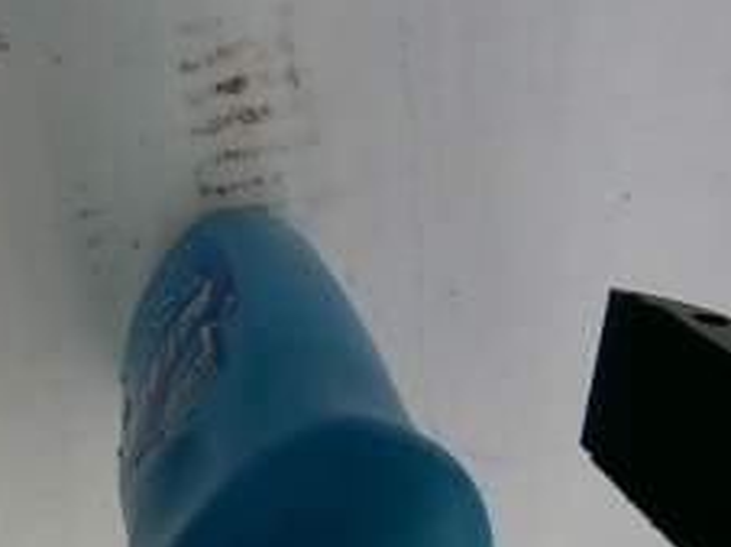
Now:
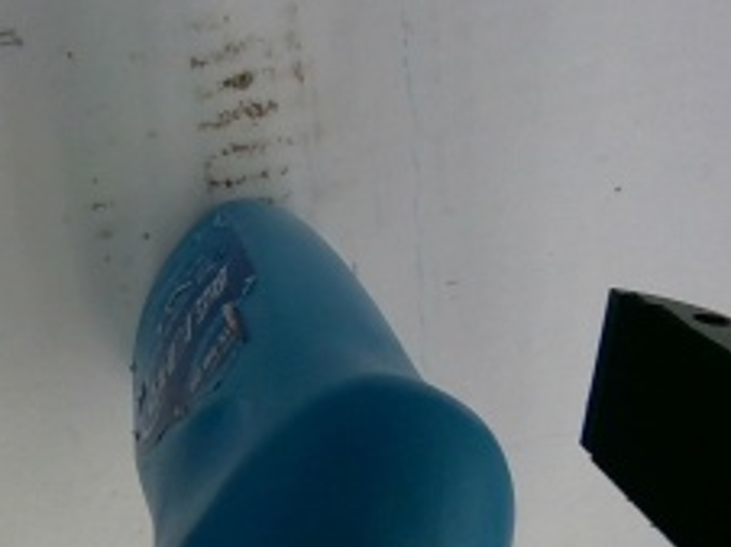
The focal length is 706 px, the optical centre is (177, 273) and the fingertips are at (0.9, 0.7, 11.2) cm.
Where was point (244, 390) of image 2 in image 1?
[215, 421]
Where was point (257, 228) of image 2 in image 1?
[244, 241]
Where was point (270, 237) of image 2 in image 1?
[256, 252]
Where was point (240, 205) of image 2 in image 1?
[231, 214]
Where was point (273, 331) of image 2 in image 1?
[248, 359]
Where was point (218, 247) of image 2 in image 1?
[205, 260]
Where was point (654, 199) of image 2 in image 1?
[665, 207]
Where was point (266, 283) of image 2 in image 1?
[246, 305]
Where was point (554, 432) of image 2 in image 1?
[556, 445]
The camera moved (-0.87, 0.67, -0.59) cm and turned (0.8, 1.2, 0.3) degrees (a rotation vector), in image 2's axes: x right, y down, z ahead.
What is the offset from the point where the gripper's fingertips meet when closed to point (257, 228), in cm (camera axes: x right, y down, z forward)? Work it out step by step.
Match in image 1: (244, 241)
Lens distortion: small
Without the rotation = (244, 241) rotated by (-0.8, -1.2, -0.3) degrees = (229, 251)
Shift in x = 229 − 257 = -28 px
Pixels from centre = 229 − 177 = 52 px
Depth = (focal length × move right − pixels from centre × move ahead) / shift = (706 × (-0.87) − 52 × (-0.59)) / (-28) = (-614.22 − (-30.68)) / (-28) = -583.54 / (-28) = 20.8 cm
Right of the camera = (x − centre x) × depth / focal length = (257 − 177) × 20.8 / 706 = 2.4 cm
Down from the camera = (y − centre y) × depth / focal length = (228 − 273) × 20.8 / 706 = -1.3 cm
From the fingertips = (right, down, depth) − fingertips = (2.4, -1.3, 20.8) − (0.9, 0.7, 11.2) = (1.5, -2.0, 9.6) cm
Between the fingers? no
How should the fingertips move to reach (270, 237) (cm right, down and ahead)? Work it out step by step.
Match in image 1: (256, 252)
Lens distortion: small
Without the rotation = (256, 252) rotated by (-0.8, -1.2, -0.3) degrees = (241, 262)
Shift in x = 241 − 270 = -29 px
Pixels from centre = 241 − 177 = 64 px
Depth = (focal length × move right − pixels from centre × move ahead) / shift = (706 × (-0.87) − 64 × (-0.59)) / (-29) = (-614.22 − (-37.76)) / (-29) = -576.46 / (-29) = 19.9 cm
Right of the camera = (x − centre x) × depth / focal length = (270 − 177) × 19.9 / 706 = 2.6 cm
Down from the camera = (y − centre y) × depth / focal length = (237 − 273) × 19.9 / 706 = -1.0 cm
From the fingertips = (right, down, depth) − fingertips = (2.6, -1.0, 19.9) − (0.9, 0.7, 11.2) = (1.7, -1.7, 8.7) cm
Between the fingers? no
